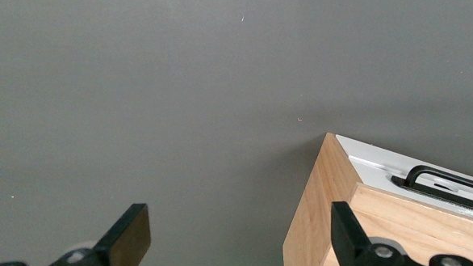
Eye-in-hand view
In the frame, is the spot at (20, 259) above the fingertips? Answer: no
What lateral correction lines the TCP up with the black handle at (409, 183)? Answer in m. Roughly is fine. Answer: right: 0.21 metres
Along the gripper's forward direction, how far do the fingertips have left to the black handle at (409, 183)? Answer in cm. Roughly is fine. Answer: approximately 25 centimetres
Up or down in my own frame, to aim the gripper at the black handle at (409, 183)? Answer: down
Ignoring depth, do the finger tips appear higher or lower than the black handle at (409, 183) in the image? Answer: lower
